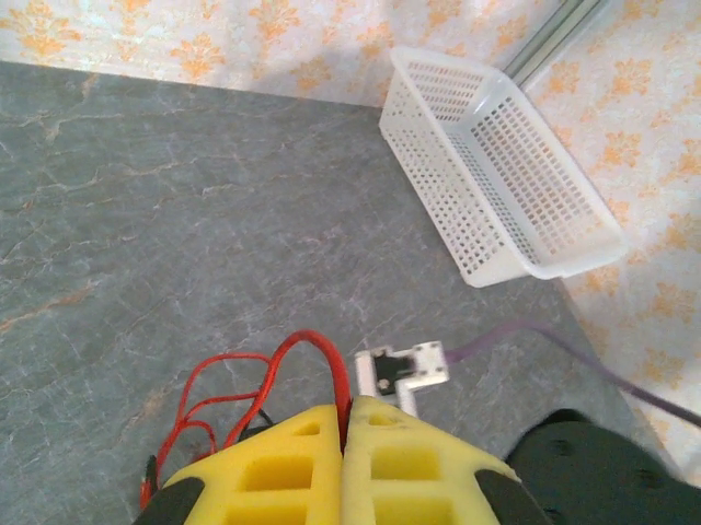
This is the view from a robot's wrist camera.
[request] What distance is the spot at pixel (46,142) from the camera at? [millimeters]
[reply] 372 mm.
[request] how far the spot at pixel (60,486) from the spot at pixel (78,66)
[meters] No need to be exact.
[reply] 0.38 m.
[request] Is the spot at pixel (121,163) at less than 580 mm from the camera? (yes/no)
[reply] Yes.
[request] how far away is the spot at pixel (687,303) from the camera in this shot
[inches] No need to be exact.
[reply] 22 in.
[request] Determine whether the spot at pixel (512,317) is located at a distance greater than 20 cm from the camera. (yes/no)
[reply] Yes.
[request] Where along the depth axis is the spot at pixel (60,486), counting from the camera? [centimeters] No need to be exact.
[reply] 26 cm.
